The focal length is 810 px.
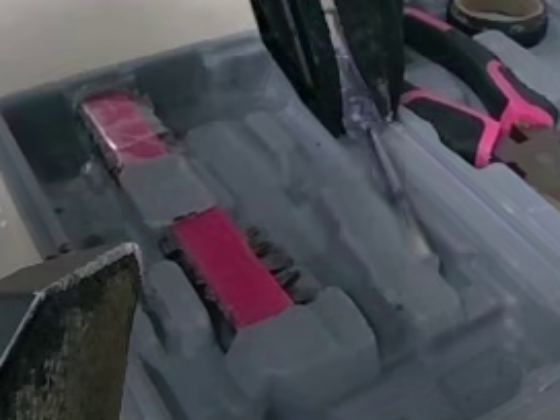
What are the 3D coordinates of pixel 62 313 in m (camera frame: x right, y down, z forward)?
(-0.021, 0.010, 0.080)

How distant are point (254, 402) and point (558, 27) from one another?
0.745ft

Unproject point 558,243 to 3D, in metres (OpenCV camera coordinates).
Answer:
(0.082, 0.010, 0.233)

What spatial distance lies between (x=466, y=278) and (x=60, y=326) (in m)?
0.181

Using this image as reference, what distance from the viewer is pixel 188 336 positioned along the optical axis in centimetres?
22.3

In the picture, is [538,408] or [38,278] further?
[538,408]

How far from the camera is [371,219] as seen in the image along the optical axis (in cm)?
25.3

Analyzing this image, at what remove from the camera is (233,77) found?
301 millimetres

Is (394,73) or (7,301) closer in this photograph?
(7,301)

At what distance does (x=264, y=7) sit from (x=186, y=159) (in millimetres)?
57

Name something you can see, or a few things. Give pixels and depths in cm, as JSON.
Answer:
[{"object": "black tape roll", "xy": [497, 11], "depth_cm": 33.9}]

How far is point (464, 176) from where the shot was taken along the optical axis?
259 millimetres

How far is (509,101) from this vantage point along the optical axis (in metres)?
0.288

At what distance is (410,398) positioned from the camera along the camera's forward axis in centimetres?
21.1

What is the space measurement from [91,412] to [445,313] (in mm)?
160

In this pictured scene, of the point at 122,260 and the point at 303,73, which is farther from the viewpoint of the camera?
the point at 303,73

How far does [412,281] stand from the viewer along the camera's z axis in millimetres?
237

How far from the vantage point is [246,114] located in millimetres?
304
